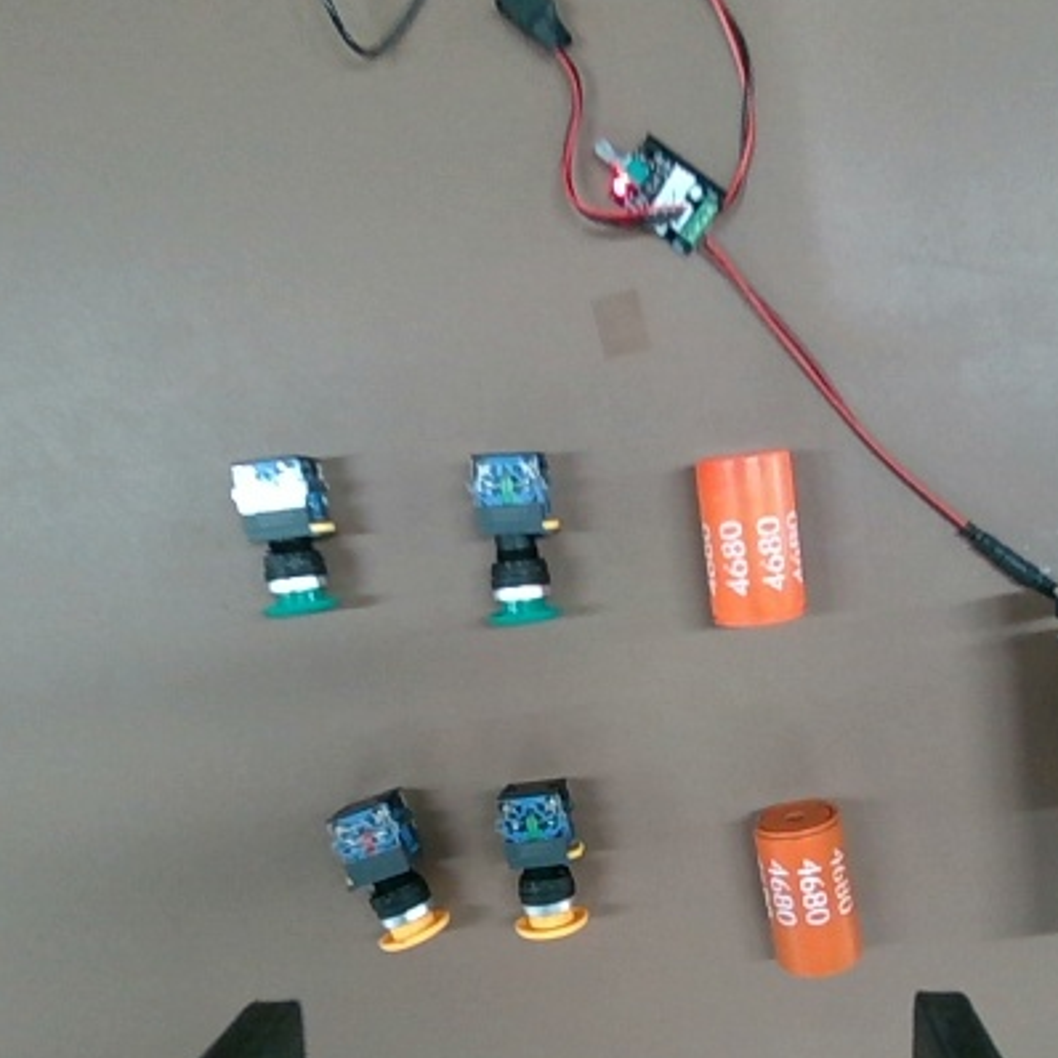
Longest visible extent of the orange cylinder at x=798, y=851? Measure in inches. 3.4 in or so.
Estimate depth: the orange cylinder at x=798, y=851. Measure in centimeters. Looks like 50.9 cm.
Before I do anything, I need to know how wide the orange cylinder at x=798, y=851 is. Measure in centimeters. I'd say 4.4 cm.
